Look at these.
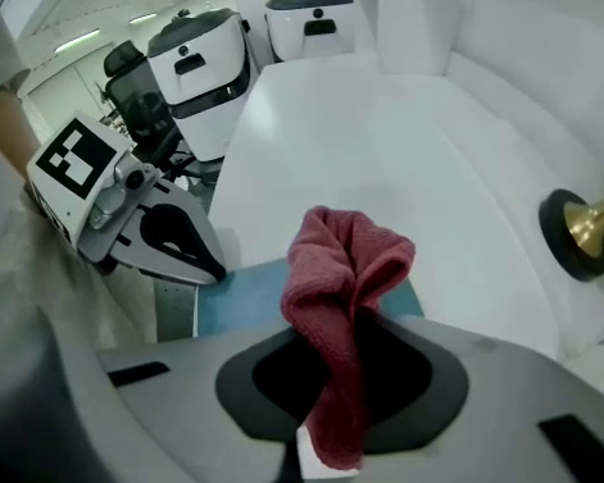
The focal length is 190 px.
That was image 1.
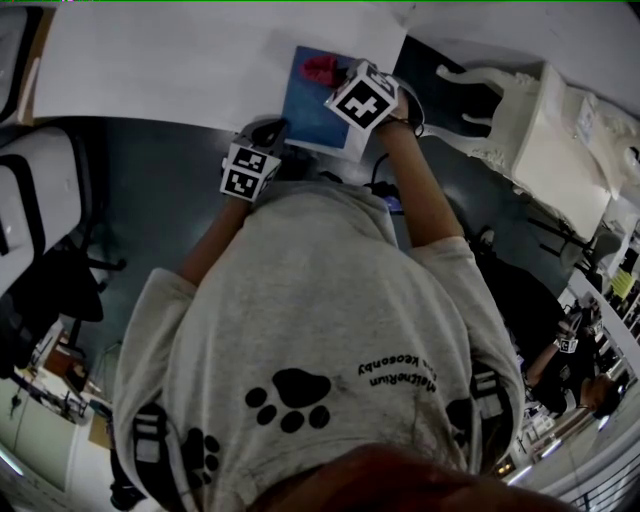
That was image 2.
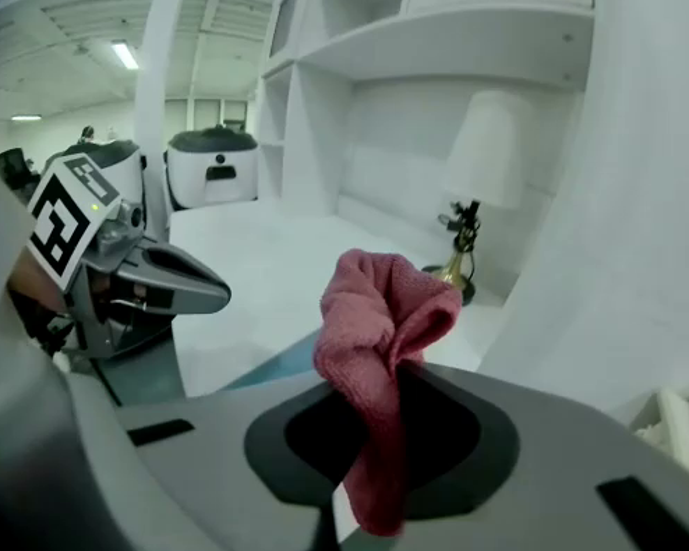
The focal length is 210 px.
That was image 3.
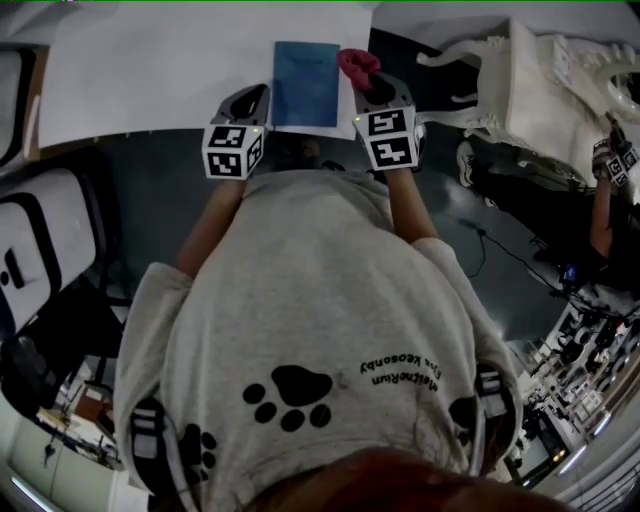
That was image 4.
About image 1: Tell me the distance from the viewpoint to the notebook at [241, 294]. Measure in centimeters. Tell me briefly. Approximately 20.5 cm.
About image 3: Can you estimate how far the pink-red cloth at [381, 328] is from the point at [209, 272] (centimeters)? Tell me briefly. Close to 20.4 cm.
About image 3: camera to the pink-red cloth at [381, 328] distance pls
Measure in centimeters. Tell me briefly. It's roughly 9.2 cm from the lens.
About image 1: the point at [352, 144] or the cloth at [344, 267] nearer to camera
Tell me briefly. Going with the cloth at [344, 267].
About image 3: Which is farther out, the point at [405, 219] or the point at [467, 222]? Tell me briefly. My answer is the point at [405, 219].
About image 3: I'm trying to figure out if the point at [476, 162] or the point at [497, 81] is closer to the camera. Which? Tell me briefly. Should be the point at [476, 162].
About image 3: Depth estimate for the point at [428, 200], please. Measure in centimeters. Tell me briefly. About 54.4 cm from the camera.
